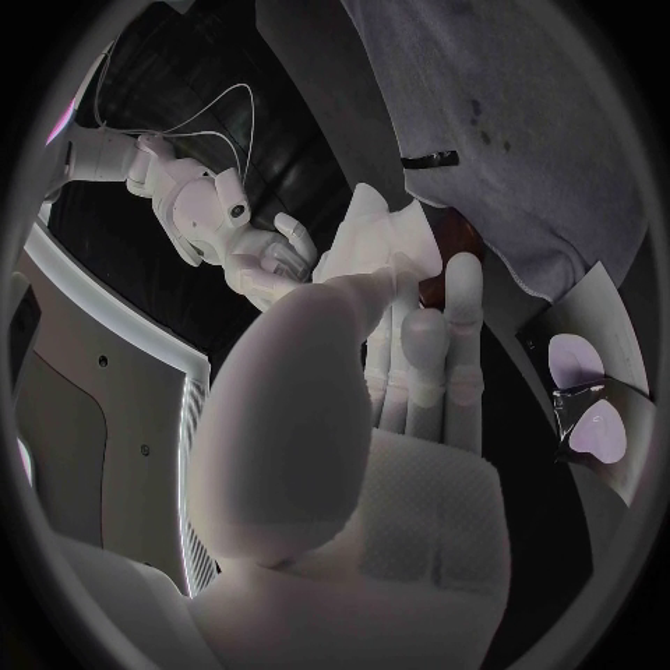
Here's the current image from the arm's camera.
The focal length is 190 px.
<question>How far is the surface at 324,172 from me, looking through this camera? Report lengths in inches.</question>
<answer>Approximately 32.3 inches</answer>
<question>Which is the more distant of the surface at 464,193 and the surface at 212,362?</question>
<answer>The surface at 212,362</answer>
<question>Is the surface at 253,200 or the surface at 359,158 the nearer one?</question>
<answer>The surface at 359,158</answer>
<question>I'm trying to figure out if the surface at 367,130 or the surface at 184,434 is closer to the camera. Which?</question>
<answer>The surface at 367,130</answer>
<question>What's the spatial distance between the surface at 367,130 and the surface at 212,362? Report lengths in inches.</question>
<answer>Approximately 55.9 inches</answer>
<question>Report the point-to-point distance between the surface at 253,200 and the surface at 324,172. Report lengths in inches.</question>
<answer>Approximately 15.0 inches</answer>
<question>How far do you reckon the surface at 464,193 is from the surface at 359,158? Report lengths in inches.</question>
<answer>Approximately 12.2 inches</answer>
